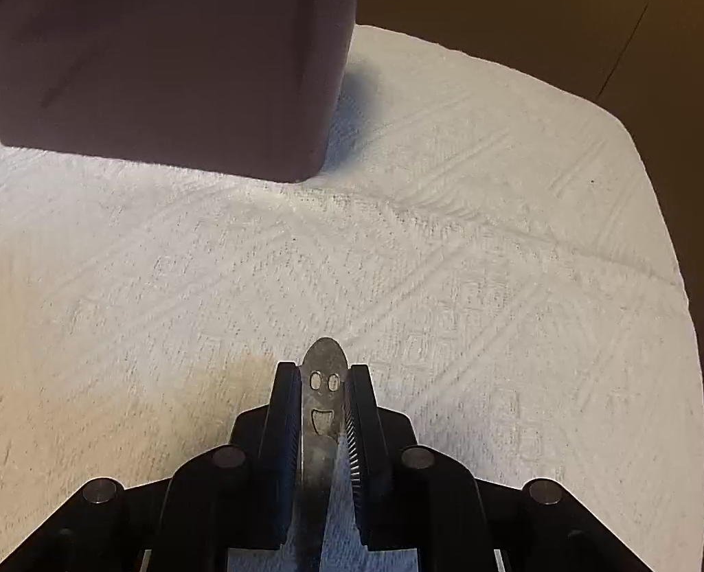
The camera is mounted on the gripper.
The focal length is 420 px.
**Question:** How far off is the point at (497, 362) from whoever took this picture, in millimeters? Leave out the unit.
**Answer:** 145

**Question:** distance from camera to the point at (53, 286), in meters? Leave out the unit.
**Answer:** 0.127

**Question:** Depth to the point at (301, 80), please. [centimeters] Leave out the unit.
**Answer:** 12.8

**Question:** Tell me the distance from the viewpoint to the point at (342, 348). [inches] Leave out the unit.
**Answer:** 5.4

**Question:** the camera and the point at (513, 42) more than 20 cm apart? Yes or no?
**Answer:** Yes

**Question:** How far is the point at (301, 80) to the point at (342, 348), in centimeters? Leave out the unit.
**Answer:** 9.0

